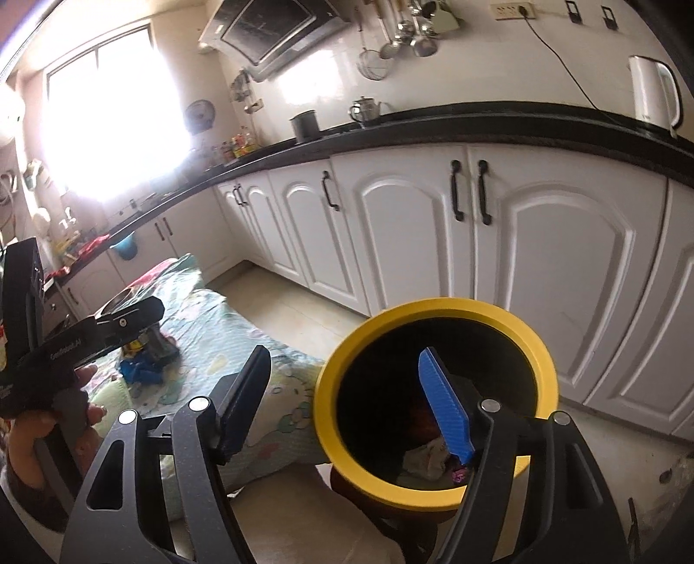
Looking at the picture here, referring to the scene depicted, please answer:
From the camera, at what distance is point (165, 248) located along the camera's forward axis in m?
1.431

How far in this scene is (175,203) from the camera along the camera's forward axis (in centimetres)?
141.3

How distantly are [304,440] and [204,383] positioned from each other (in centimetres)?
13.7

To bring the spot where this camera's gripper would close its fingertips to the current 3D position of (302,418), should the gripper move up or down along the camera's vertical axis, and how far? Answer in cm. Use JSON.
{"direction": "down", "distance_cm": 11.0}

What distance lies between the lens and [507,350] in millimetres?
294

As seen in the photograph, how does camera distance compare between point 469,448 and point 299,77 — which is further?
point 299,77

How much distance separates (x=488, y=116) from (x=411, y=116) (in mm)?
778

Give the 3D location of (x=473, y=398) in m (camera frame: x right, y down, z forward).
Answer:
(0.044, 0.039, 0.079)

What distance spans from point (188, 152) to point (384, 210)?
6.553 ft

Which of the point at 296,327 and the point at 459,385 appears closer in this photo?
the point at 459,385

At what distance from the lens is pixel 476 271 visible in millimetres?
555

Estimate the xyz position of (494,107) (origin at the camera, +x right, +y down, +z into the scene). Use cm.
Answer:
(54.1, -64.1, 68.9)

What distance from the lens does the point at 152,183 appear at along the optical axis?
5.348 feet

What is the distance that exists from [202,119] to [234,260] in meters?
1.313

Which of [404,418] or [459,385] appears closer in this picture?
[459,385]

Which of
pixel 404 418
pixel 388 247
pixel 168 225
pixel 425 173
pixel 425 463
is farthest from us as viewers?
pixel 168 225

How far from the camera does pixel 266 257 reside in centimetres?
152.3

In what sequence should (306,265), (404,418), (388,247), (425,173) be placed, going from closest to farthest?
1. (404,418)
2. (425,173)
3. (388,247)
4. (306,265)

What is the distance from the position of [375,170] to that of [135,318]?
0.592 meters

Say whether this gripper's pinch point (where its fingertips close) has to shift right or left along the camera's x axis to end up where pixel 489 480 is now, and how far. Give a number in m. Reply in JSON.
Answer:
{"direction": "right", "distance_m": 0.033}

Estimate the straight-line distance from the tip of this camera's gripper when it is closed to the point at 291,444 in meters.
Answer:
0.195

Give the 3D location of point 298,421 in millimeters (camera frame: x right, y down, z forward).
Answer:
(-50, 148, 260)

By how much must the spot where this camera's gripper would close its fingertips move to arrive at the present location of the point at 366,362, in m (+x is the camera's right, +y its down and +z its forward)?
(0.029, 0.070, 0.226)

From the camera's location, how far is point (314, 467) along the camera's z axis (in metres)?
0.307

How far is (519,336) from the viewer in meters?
0.272

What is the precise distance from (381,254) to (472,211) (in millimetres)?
333

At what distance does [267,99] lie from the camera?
1533 mm
